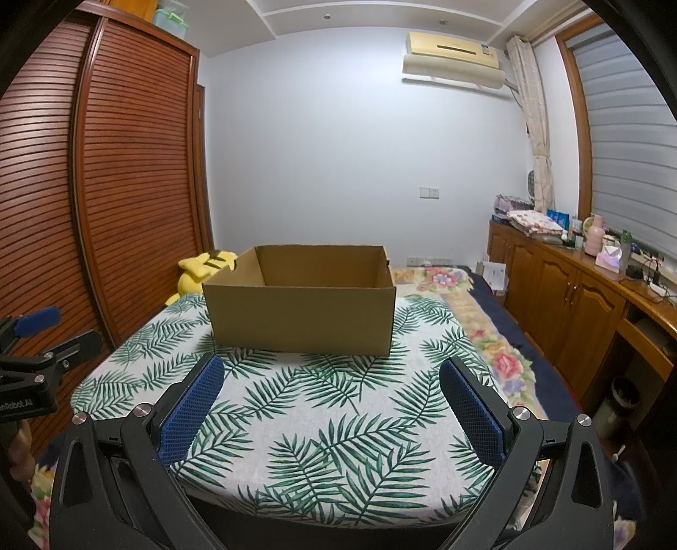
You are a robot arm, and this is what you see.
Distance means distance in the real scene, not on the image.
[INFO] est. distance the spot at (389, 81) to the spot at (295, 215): 1.45 m.
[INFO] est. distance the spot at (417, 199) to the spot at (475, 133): 0.83 m.
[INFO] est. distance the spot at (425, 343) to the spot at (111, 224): 1.04 m.
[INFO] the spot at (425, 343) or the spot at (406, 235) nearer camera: The spot at (425, 343).
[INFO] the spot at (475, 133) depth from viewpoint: 1.72 m.
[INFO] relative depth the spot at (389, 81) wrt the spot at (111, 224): 0.98 m.
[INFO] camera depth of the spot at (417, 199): 2.02 m.
